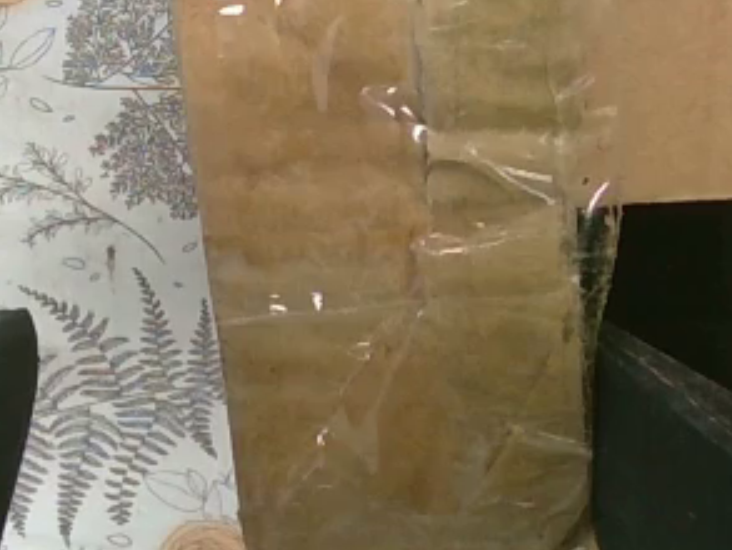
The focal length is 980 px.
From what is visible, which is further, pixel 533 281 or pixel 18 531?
pixel 18 531

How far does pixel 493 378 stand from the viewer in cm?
13.7

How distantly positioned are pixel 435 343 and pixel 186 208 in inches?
9.37

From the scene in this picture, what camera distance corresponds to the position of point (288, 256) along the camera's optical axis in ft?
0.446

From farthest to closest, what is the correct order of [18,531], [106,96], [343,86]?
[18,531] > [106,96] > [343,86]

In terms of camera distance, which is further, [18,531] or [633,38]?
[18,531]

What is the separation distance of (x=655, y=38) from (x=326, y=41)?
49 mm

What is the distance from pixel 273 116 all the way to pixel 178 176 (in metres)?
0.233

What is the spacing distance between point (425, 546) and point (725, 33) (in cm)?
8.6

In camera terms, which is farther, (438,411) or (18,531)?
(18,531)

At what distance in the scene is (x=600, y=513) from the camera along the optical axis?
136mm

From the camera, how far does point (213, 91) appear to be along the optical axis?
0.431ft

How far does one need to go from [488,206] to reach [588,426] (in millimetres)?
34

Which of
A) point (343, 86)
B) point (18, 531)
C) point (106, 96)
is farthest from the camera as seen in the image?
point (18, 531)

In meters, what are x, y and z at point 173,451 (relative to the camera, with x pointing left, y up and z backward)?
(0.074, -0.067, -0.374)

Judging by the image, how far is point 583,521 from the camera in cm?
14.1

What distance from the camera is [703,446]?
0.334 feet

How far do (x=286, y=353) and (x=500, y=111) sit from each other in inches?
1.76

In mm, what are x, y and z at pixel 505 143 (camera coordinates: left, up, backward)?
(-18, 17, -131)

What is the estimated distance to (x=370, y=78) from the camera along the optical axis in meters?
0.130

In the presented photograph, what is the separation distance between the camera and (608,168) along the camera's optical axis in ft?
0.441

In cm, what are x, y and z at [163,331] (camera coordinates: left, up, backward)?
(7.6, -2.1, -36.6)

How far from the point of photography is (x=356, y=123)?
0.131m
